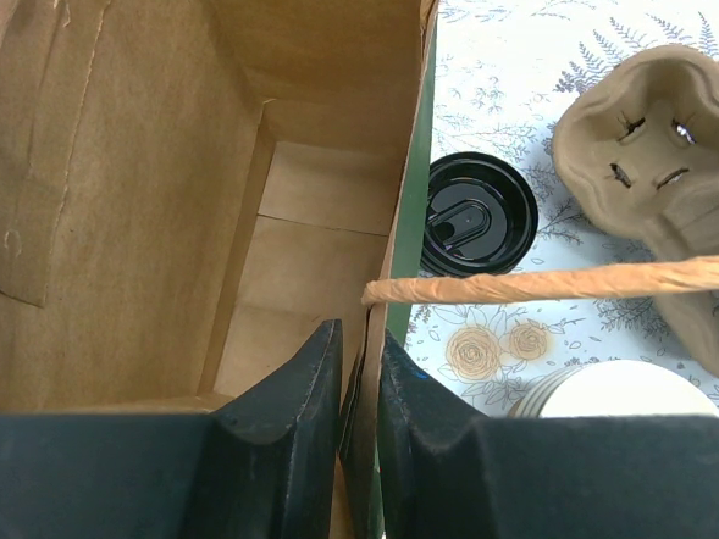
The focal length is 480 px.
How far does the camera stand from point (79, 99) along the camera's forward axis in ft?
0.543

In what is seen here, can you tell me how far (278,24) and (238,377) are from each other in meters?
0.214

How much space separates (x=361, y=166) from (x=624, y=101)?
0.179m

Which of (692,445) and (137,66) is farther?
(137,66)

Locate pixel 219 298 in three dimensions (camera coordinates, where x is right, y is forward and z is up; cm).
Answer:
(-9.0, 30.6, -1.8)

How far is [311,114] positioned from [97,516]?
30.1 cm

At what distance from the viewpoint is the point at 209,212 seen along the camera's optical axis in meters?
0.273

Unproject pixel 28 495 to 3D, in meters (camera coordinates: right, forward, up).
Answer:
(-0.021, 0.030, -0.014)

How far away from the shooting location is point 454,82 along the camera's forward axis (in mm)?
409

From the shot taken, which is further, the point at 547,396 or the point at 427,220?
the point at 427,220

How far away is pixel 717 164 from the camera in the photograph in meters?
0.297

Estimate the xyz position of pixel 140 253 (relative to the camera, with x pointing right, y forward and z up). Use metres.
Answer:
(-0.099, 0.216, 0.007)

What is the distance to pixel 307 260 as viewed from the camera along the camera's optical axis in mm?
328

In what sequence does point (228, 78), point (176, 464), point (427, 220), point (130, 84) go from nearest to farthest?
point (176, 464) < point (130, 84) < point (228, 78) < point (427, 220)

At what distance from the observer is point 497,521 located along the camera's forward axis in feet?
0.100

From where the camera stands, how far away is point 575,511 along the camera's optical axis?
1.15 inches

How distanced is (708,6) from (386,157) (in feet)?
1.061

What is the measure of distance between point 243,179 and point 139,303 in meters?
0.117

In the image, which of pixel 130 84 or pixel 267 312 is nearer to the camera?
pixel 130 84

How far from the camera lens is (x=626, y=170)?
1.052 ft

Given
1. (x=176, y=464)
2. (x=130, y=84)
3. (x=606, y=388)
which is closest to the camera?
(x=176, y=464)

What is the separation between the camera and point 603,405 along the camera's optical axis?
213 mm

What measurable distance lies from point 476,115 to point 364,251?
0.545 feet
